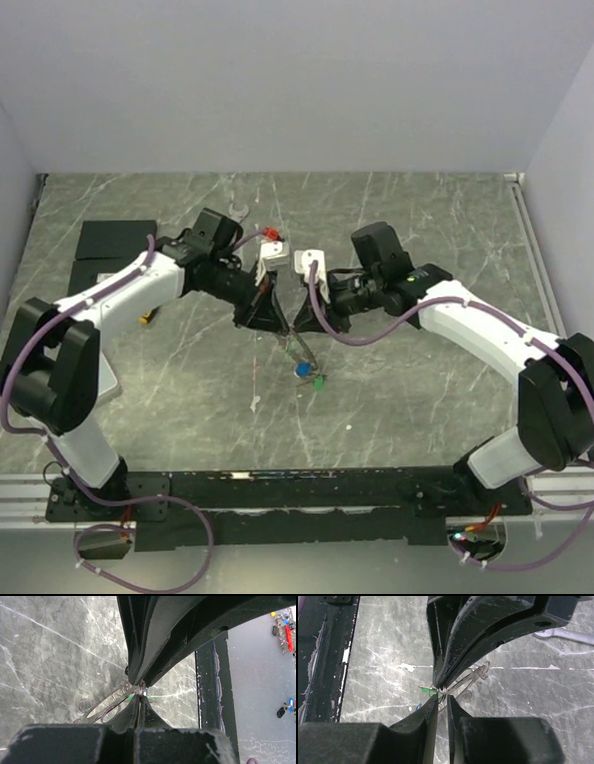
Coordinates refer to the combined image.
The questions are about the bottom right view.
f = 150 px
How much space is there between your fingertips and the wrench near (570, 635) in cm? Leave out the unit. 32.7
